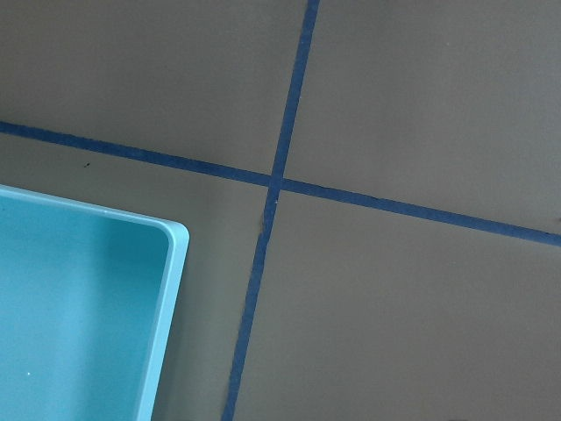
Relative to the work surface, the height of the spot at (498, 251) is 0 millimeters.
